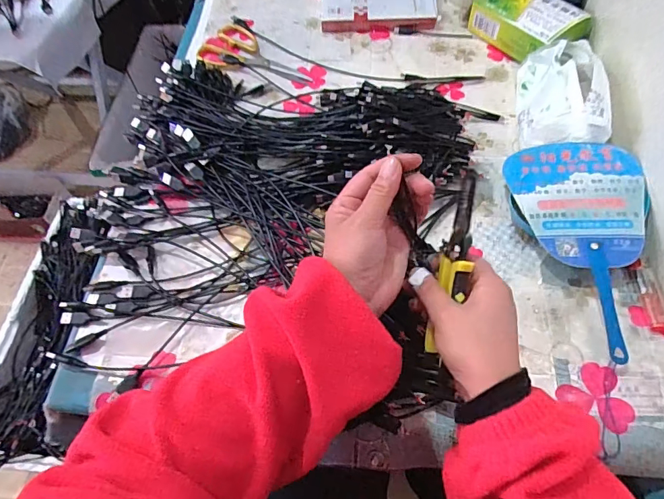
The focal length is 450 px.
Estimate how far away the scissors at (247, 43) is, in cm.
66.7
